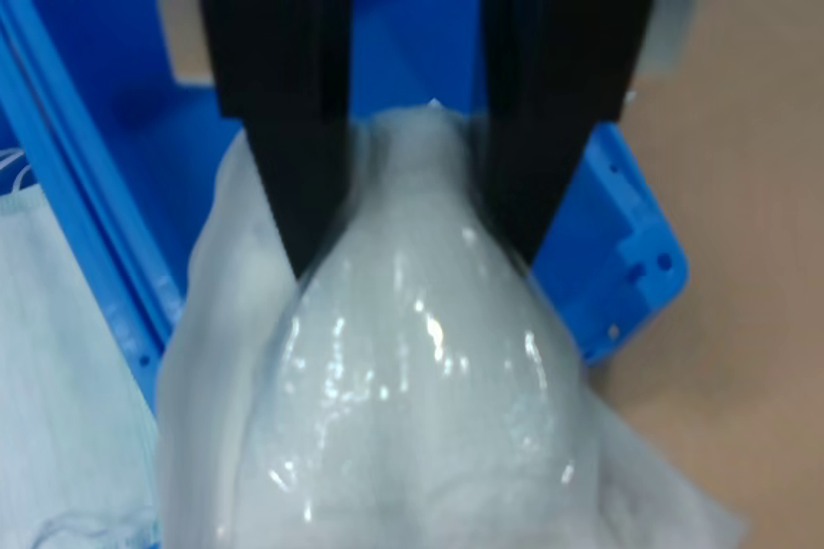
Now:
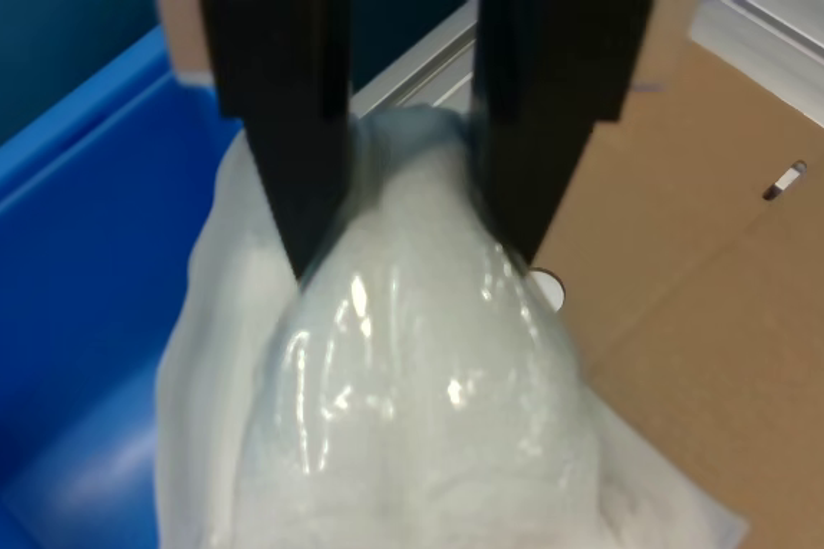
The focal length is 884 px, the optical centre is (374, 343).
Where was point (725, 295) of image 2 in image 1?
[787, 114]
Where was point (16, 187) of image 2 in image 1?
out of view
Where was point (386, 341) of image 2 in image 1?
moved
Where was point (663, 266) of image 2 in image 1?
[737, 82]
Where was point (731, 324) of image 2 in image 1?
[784, 138]
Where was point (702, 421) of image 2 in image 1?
[730, 211]
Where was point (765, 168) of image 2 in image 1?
out of view
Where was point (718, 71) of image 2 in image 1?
out of view
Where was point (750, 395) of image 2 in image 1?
[782, 197]
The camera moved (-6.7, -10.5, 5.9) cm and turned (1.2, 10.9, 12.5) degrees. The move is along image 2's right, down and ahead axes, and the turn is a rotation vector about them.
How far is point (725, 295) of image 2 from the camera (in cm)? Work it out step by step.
Same point in image 1: (787, 114)
Lens distortion: small
With the camera's turn undone = (787, 114) rotated by (-1.2, -10.9, -12.5) degrees = (544, 86)
Parallax in y = 86 - 295 = -209 px
Pixels from centre = 86 - 343 = -257 px
Depth = (focal length · move down - pixels from centre · move ahead) / parallax = (884 · (-10.5) - (-257) · 5.9) / (-209) = (-9282 - (-1516.3)) / (-209) = -7765.7 / (-209) = 37.2 cm
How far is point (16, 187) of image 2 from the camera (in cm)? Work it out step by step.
Same point in image 1: out of view, so can't triangulate
Depth ≈ 21.6 cm
